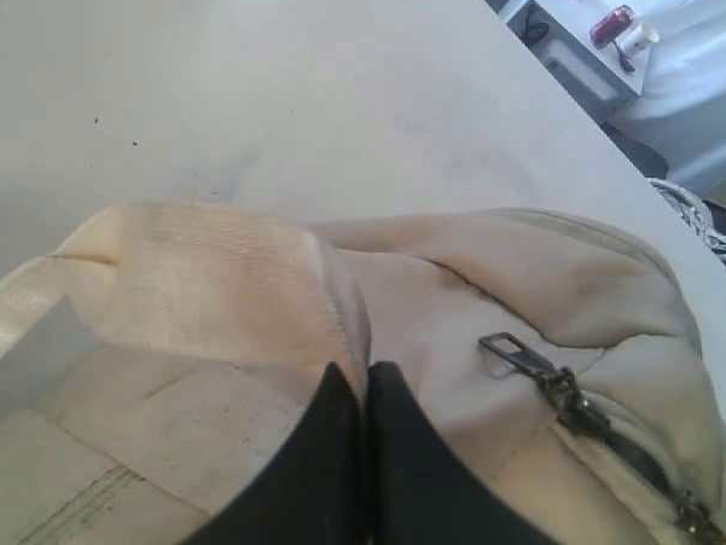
Out of pixel (447, 494) and the webbing handle at (18, 317), the one further from the camera is the webbing handle at (18, 317).
From where the picture was taken, pixel (0, 268) is about 28 centimeters away.
The camera sees pixel (594, 290) at a depth of 37 centimeters.
In this image, the depth of pixel (33, 160) is roughly 30 centimeters.
Looking through the camera, pixel (359, 44) is about 46 centimeters away.
